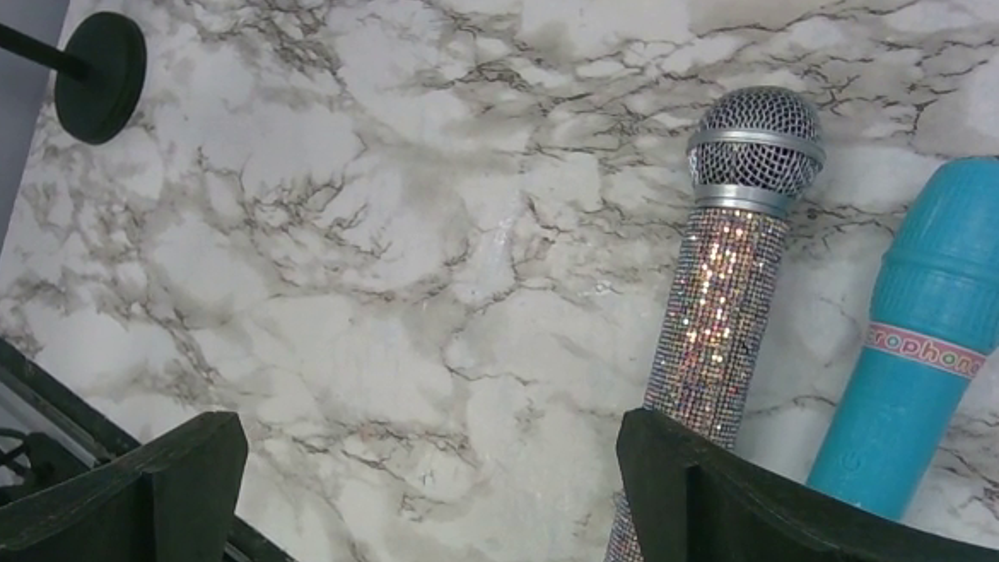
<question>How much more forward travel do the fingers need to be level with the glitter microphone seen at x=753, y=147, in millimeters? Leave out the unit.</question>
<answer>130</answer>
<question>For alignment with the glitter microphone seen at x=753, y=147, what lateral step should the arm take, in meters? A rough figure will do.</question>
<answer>0.12 to the right</answer>
